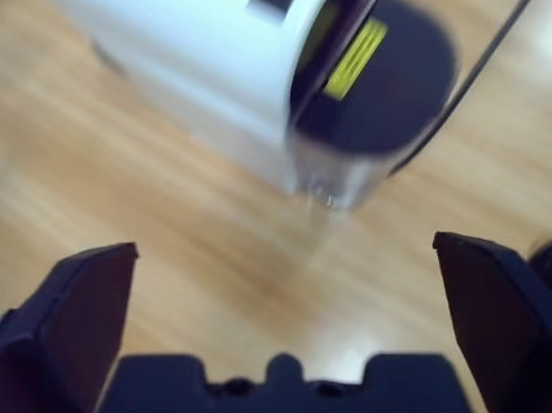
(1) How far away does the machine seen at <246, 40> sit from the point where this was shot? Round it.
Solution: Its depth is about 8 inches.
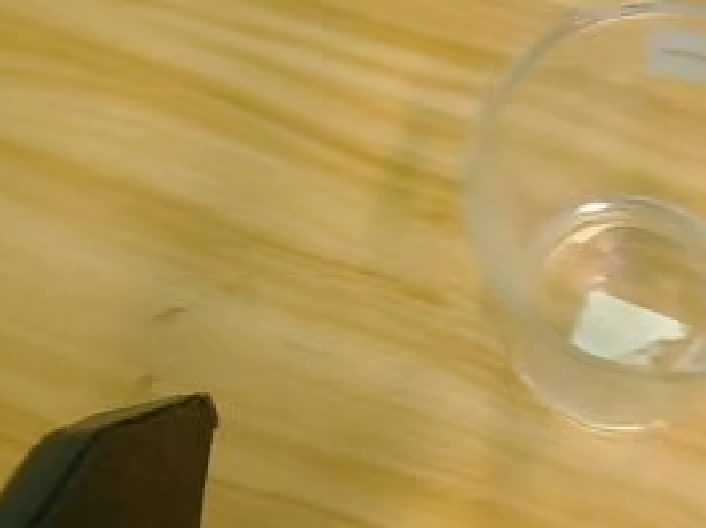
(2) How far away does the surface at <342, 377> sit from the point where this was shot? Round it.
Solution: Its depth is about 9 inches.
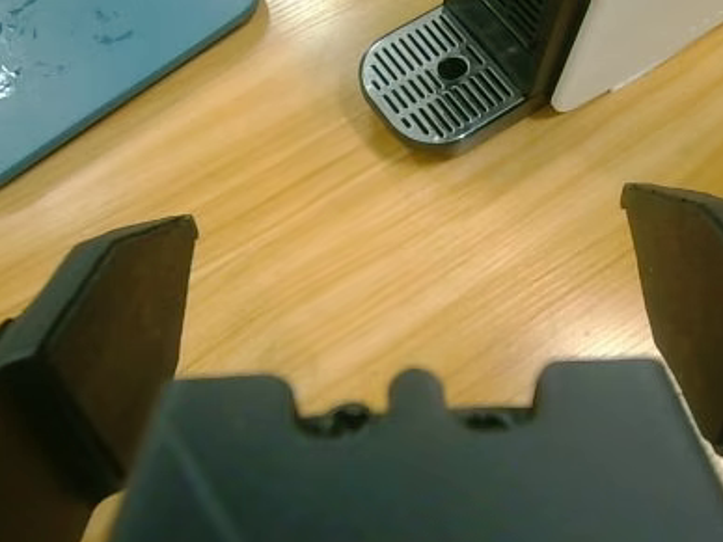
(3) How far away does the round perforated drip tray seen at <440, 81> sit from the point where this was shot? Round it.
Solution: Its depth is about 12 inches.
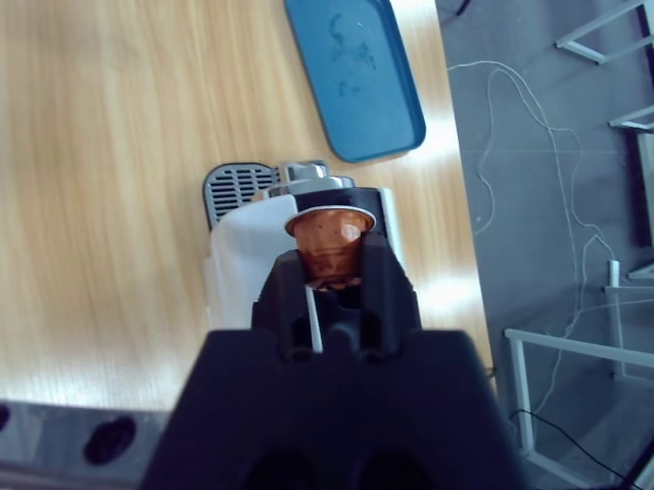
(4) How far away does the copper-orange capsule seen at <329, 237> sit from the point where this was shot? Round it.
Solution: Its depth is about 4 inches.
